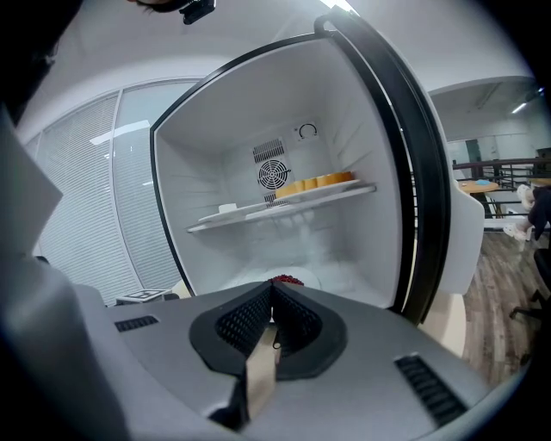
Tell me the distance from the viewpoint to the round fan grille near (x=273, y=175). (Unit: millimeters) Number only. 344
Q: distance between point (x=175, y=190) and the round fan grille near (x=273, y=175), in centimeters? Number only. 24.4
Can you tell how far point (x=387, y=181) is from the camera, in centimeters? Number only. 12.1
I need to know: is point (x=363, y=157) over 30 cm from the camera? no
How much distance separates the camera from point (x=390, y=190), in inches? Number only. 4.8
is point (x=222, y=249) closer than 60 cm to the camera yes
